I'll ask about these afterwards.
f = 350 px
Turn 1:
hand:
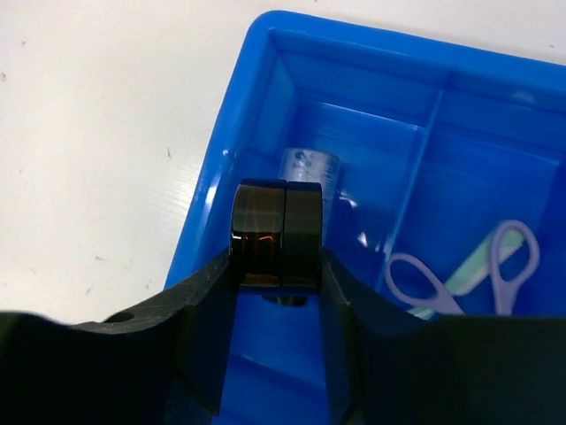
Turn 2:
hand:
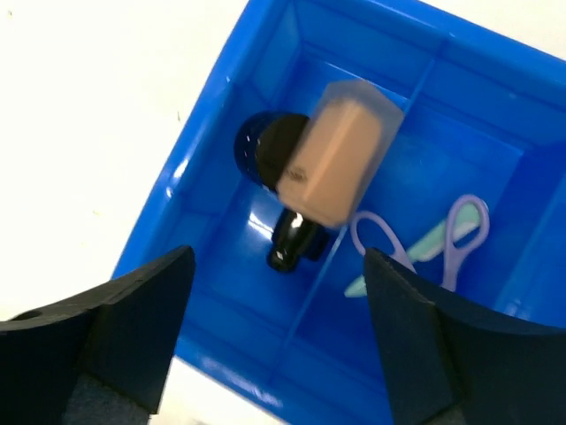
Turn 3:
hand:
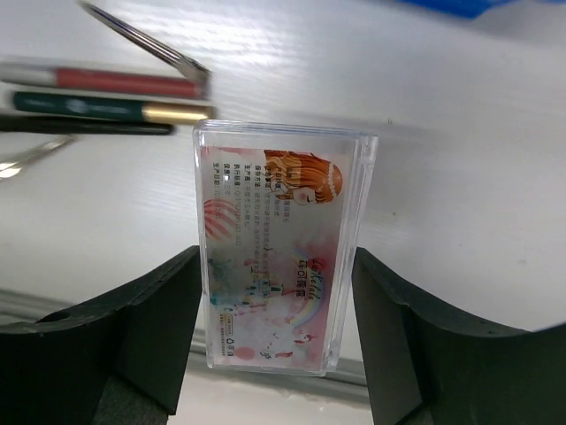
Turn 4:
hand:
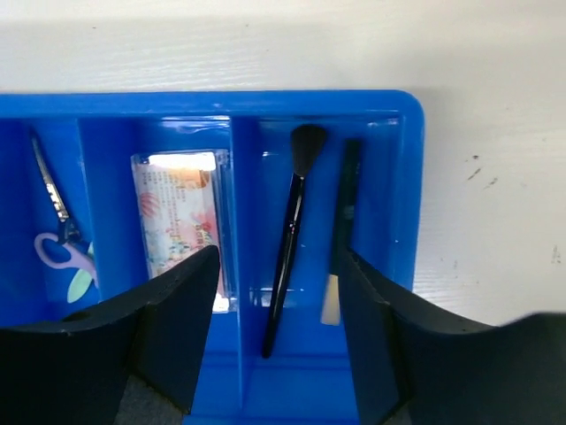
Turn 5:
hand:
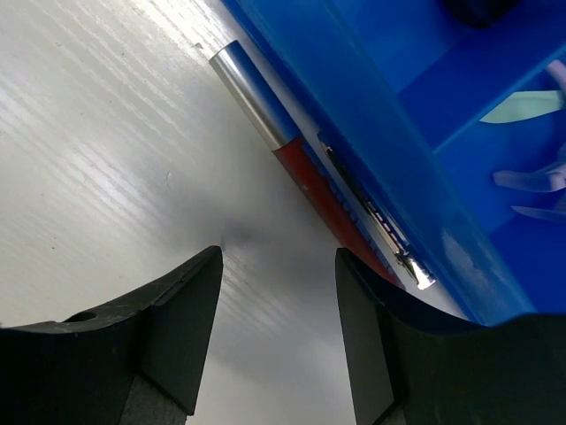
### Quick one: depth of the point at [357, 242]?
15 cm

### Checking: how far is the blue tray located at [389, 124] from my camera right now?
9 cm

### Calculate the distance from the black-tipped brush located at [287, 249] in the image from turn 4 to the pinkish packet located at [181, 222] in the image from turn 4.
7 cm

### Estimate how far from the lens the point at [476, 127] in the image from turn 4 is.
23 cm

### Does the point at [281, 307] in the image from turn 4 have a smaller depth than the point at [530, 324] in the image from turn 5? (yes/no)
no

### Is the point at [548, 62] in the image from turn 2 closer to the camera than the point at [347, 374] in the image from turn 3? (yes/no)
yes

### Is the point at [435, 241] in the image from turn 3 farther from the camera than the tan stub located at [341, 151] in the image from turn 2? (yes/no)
yes

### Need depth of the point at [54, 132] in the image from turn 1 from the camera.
27 cm

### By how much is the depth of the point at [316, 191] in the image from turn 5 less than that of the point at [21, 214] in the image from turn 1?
13 cm

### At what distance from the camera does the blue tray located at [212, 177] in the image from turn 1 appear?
16 cm

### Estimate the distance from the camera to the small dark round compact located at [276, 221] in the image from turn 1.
12 cm

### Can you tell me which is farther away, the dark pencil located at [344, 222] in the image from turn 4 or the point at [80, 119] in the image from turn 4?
the dark pencil located at [344, 222] in the image from turn 4

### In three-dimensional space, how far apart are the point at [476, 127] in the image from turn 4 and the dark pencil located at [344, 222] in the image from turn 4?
11 cm

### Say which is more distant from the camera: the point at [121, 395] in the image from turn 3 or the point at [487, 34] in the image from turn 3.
the point at [487, 34] in the image from turn 3

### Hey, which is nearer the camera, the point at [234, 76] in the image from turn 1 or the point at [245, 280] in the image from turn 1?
the point at [245, 280] in the image from turn 1

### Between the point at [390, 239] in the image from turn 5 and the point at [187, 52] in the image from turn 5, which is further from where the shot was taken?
the point at [390, 239] in the image from turn 5

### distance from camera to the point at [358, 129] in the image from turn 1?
22 cm

